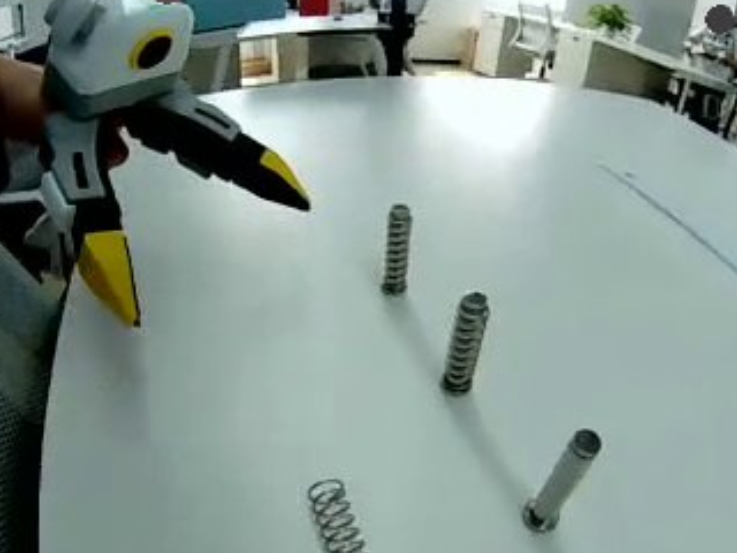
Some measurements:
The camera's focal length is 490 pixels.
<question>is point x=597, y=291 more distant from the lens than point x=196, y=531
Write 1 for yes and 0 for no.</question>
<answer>1</answer>
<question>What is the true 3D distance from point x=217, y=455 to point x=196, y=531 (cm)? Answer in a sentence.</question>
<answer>I get 4.1 cm.</answer>
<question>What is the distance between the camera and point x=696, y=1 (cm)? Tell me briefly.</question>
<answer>366.2 cm, roughly.</answer>
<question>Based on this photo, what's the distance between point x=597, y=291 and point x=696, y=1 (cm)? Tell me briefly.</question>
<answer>Around 550.8 cm.</answer>
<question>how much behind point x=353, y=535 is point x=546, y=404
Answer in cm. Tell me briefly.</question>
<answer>About 6.4 cm further away.</answer>
